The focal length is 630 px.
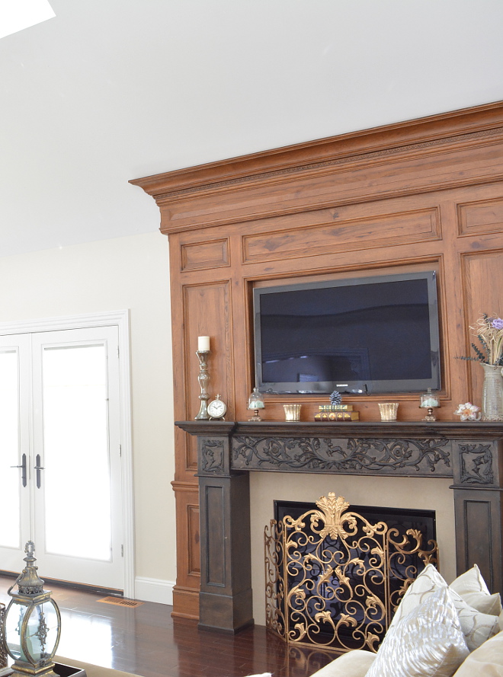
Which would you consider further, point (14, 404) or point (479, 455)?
point (14, 404)

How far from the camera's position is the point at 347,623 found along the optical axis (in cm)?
364

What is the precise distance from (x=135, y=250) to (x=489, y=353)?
2.88 m

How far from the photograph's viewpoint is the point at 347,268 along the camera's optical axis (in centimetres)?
387

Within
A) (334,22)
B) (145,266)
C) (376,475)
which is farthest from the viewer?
(145,266)

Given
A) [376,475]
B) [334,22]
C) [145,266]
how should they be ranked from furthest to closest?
[145,266]
[376,475]
[334,22]

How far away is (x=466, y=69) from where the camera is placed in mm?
3125

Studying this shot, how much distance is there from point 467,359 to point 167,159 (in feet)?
7.45

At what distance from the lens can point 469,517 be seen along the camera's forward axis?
3.29 m

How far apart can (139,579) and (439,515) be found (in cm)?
242

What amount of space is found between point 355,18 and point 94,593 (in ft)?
14.4

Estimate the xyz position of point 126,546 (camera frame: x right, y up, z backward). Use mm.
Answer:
(-964, -1610, -4906)

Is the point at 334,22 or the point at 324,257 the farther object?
the point at 324,257

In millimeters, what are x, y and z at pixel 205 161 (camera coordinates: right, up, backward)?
(-303, 1167, -4168)

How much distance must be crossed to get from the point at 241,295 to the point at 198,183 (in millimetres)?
823

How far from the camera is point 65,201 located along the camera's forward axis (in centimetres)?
480

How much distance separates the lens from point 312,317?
394 cm

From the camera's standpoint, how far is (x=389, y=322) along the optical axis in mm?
3707

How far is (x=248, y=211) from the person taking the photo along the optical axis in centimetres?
417

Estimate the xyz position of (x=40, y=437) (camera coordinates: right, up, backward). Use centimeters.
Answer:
(-181, -85, -546)

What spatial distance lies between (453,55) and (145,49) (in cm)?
156

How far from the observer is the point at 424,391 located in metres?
3.58

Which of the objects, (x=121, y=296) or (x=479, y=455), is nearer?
(x=479, y=455)
